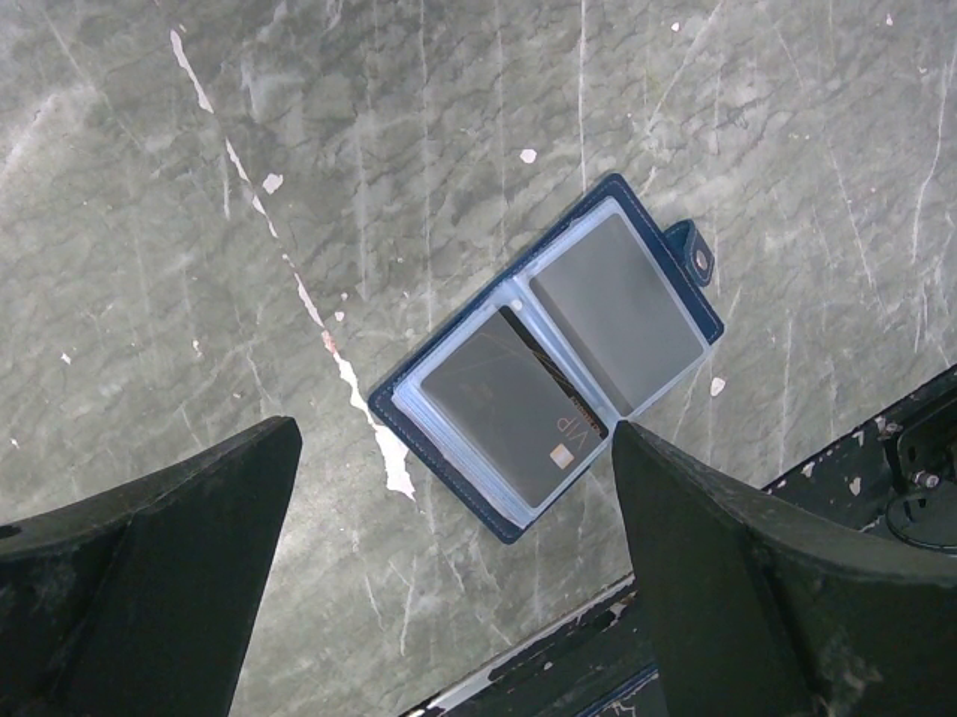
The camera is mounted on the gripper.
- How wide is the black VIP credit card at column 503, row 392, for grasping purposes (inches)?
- 2.1 inches
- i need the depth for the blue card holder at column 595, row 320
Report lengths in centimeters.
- 27.7 centimeters
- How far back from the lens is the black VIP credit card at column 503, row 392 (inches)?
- 10.6 inches
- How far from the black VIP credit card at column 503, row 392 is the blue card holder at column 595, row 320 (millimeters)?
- 56 millimeters
